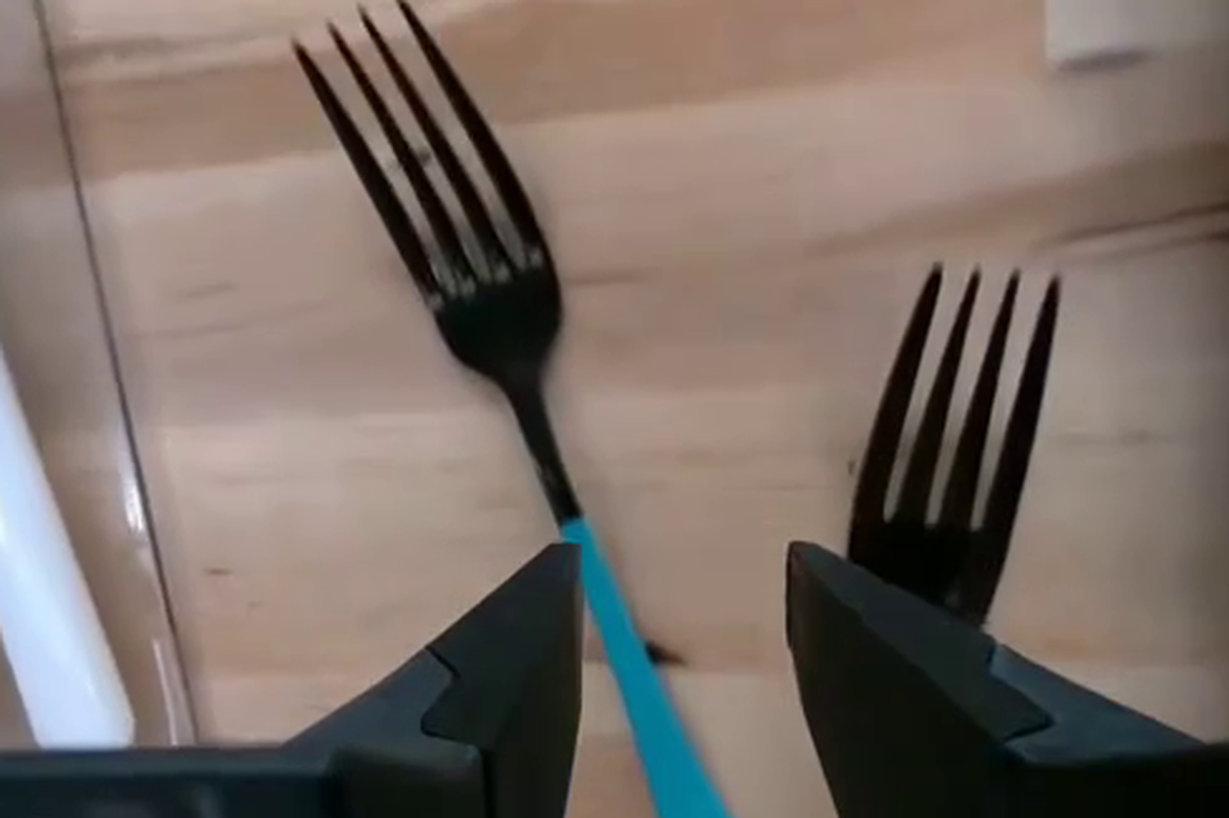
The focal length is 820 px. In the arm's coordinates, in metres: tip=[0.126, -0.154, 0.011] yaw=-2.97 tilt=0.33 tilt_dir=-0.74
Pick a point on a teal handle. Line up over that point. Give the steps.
Teal handle: pixel (640, 685)
Going straight down, the gripper lands at: (711, 533)
Offset right in the image: about -0.011 m
Offset up in the image: about -0.026 m
Image right, in the arm's axes = (cos(yaw), sin(yaw)) = (cos(-2.97), sin(-2.97)) = (-0.985, -0.171)
Image up, in the arm's axes = (-sin(yaw), cos(yaw)) = (0.171, -0.985)
Move = offset right * image right + offset up * image up = -0.011 * (-0.985, -0.171) + (-0.026) * (0.171, -0.985) = (0.006, 0.027) m
Target = tip + move = (0.126, -0.154) + (0.006, 0.027) = (0.132, -0.127) m
Length of the move = sqrt(0.006^2 + 0.027^2) = 0.028 m
Lined up before moving (within 0.02 m)? 0.028 >= 0.02, so no
